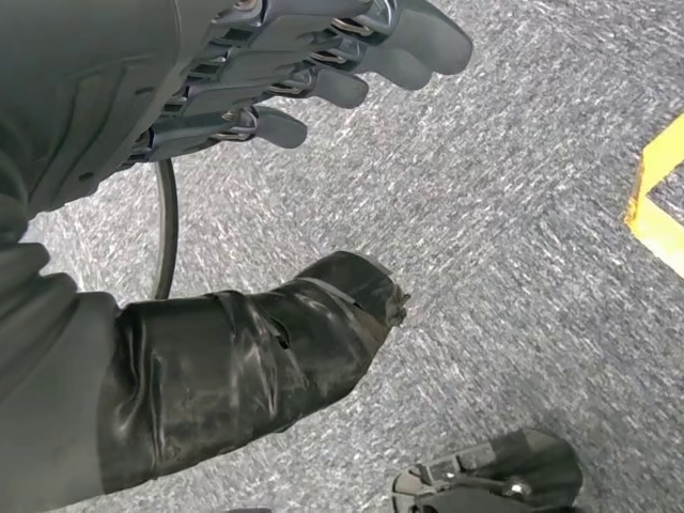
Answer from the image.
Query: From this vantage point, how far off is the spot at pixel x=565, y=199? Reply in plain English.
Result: The depth is 13.3 inches.
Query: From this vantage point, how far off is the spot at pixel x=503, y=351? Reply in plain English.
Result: The depth is 13.6 inches.
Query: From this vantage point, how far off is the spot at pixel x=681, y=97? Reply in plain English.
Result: The depth is 12.0 inches.
